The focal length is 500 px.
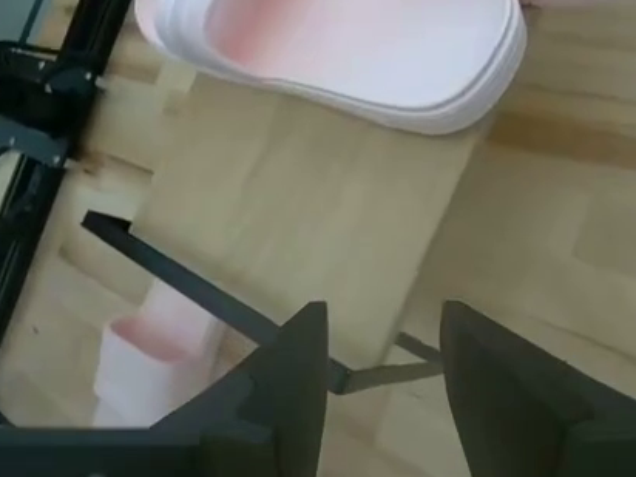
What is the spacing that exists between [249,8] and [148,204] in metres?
0.15

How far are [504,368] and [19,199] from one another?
701mm

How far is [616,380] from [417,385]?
136mm

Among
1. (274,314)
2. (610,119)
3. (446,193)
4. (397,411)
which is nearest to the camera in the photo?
(446,193)

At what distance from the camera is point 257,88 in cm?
31.0

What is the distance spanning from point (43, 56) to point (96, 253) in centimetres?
30.8

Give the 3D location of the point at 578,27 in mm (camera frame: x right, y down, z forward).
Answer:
(194, -158, 360)

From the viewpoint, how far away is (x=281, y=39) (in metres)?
0.27

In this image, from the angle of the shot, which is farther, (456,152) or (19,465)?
(456,152)

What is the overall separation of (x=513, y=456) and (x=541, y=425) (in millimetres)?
11

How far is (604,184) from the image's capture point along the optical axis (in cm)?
33.5

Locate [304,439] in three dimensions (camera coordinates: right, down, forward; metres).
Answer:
(-0.002, 0.030, 0.077)

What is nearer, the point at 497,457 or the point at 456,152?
the point at 497,457

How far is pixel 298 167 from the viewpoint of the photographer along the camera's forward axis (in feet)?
0.94

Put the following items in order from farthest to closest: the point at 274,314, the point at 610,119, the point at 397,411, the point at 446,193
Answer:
the point at 397,411
the point at 610,119
the point at 274,314
the point at 446,193

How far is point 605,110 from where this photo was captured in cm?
34.1

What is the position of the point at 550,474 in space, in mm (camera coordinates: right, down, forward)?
(29, 30, 61)

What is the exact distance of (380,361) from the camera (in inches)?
9.61

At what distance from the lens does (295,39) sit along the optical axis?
10.56 inches

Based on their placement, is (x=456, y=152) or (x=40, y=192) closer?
(x=456, y=152)

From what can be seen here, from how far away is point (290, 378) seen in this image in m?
0.07

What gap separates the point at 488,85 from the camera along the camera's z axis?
0.21 m

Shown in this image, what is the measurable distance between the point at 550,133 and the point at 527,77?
0.05 meters
